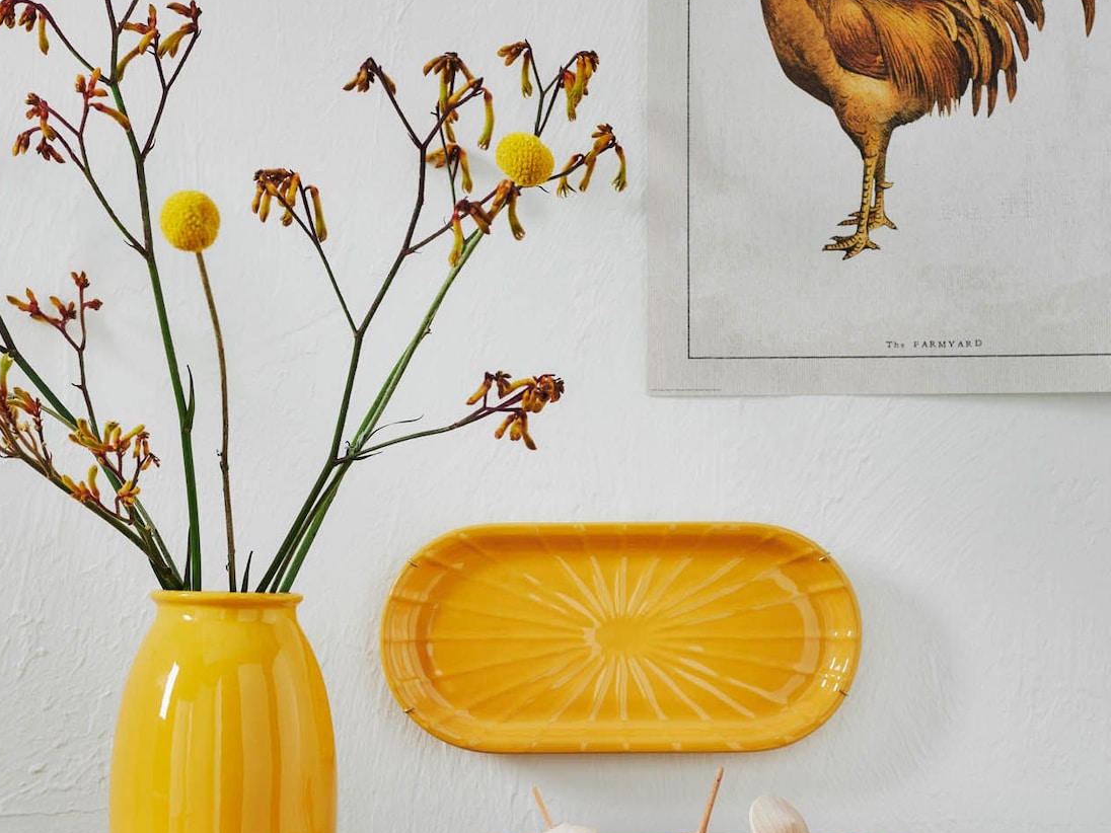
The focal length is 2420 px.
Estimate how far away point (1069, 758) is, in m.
1.542
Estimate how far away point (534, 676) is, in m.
1.537
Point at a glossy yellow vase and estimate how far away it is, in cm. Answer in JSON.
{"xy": [224, 767], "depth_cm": 135.0}
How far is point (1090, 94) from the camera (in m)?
1.565
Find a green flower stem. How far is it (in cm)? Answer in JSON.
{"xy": [164, 324], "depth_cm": 140.9}
